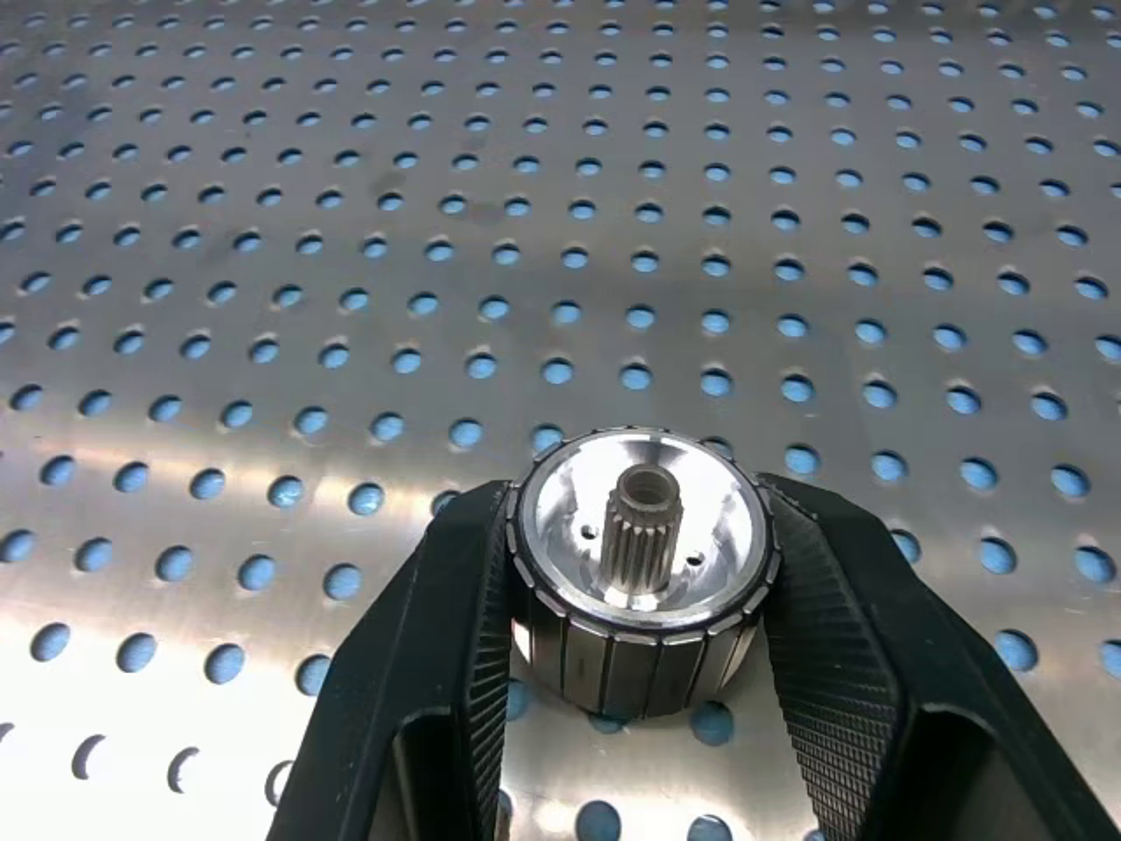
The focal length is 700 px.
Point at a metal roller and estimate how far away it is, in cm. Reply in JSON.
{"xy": [641, 577], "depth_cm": 8.6}
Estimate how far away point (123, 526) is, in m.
0.138
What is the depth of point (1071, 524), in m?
0.134
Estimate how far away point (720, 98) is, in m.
0.217
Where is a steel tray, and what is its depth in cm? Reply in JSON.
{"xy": [351, 263], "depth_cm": 17.9}
